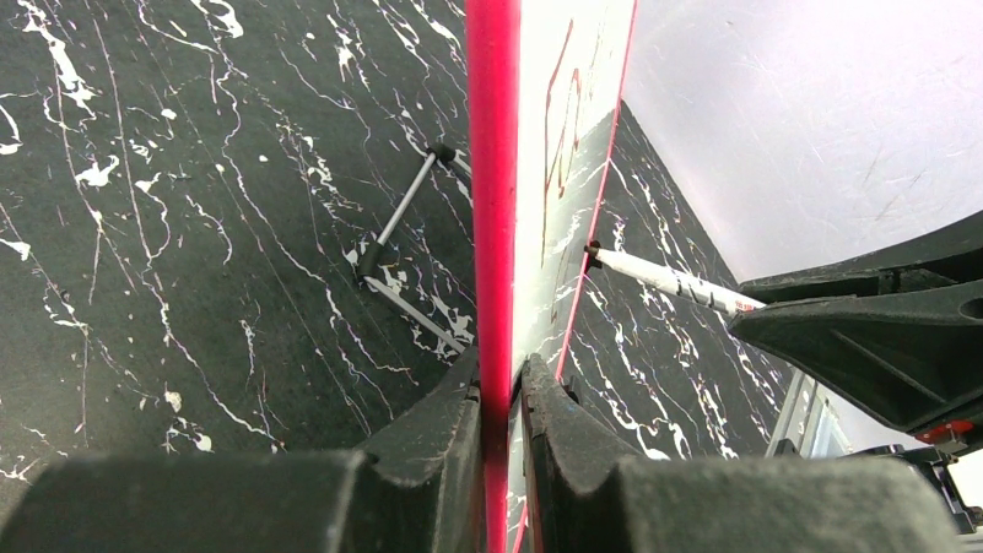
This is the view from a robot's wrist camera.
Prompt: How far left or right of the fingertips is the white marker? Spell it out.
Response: seven centimetres to the right

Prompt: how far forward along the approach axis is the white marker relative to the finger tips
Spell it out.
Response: six centimetres

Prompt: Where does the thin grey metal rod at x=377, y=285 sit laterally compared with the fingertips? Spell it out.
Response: eight centimetres to the left

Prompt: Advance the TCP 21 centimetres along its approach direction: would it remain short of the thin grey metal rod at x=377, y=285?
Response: no

